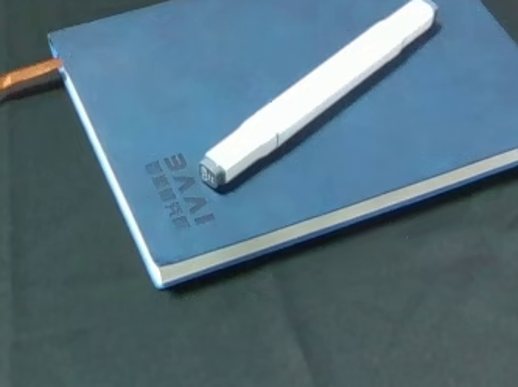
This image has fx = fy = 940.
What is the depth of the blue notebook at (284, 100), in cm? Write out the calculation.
True span ≈ 20.8 cm
Endpoints: (100, 162), (501, 28)
Span in the image = √((501 - 100)² + (162 - 28)²) = 423 px
Depth = focal length × true span / span in the image = 940 × 20.8 / 423 = 46.2 cm
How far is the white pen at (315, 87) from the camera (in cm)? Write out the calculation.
True span ≈ 1.7 cm
Endpoints: (306, 75), (328, 105)
Span in the image = √((328 - 306)² + (105 - 75)²) = 37 px
Depth = focal length × true span / span in the image = 940 × 1.7 / 37 = 43.2 cm
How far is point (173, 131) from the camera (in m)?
0.425
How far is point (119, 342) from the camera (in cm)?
38.6
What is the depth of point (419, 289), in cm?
40.0
